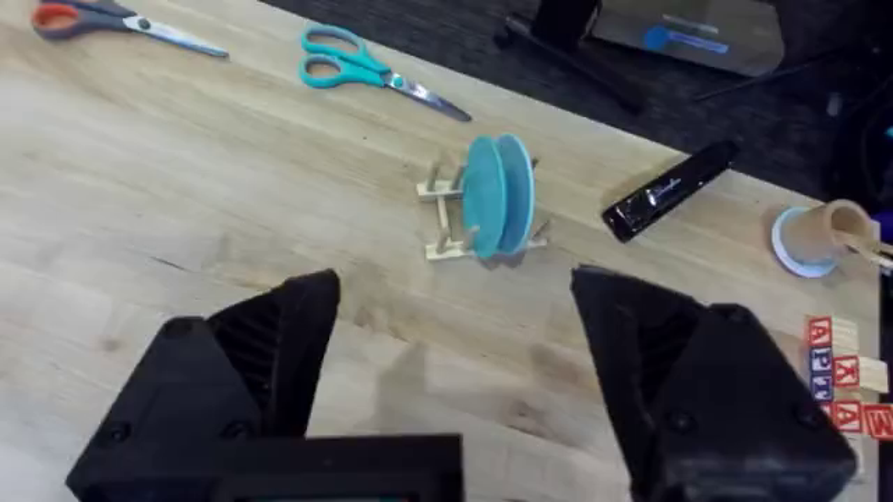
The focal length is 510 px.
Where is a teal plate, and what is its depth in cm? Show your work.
Pixel: (484, 175)
Endpoints: (484, 137), (484, 257)
Span in pixels = 257 - 137 = 120 px
Actual span ~ 10.9 cm
Depth = focal length * actual span / span in pixels = 510 * 10.9 / 120 = 46.3 cm
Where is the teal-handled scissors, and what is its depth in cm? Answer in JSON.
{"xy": [360, 69], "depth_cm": 56.9}
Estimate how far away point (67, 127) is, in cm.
50.8
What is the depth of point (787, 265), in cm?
57.1
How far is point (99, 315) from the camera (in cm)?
45.9
